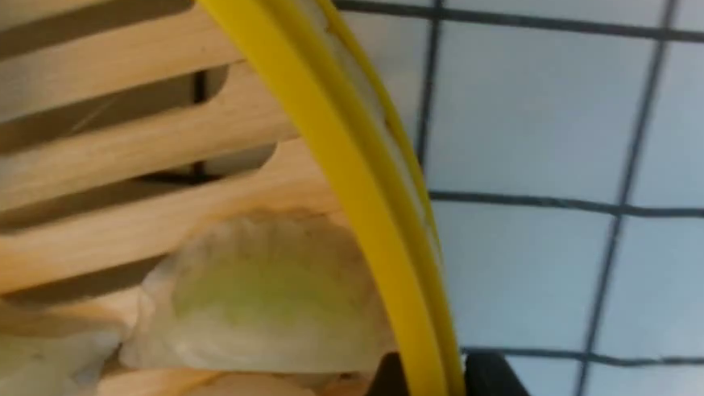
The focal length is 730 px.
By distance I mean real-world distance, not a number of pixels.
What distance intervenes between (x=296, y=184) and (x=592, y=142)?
76 mm

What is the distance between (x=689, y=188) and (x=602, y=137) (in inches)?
0.99

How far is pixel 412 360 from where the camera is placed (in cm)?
8.2

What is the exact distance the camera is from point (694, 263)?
6.68 inches

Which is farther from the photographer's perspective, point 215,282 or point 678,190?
point 678,190

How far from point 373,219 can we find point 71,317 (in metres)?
0.075

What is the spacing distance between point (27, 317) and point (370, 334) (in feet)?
0.200

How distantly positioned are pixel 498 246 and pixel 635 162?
3.6 cm

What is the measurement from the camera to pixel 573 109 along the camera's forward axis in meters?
0.158

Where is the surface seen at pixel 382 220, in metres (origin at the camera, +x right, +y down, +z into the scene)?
(0.003, 0.002, 0.075)

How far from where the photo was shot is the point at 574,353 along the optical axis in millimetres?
177

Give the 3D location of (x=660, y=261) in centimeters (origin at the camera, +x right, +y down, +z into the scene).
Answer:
(7.4, 1.5, 16.9)

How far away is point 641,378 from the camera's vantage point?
0.180 metres

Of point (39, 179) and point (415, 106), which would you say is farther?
point (415, 106)

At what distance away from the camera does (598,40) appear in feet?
0.503

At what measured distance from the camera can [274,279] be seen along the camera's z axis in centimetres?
11.4

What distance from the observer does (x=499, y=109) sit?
0.518 ft

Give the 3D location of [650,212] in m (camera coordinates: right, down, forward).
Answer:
(0.070, 0.003, 0.166)

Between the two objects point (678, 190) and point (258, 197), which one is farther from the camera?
point (678, 190)

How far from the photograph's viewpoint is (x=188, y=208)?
0.402ft
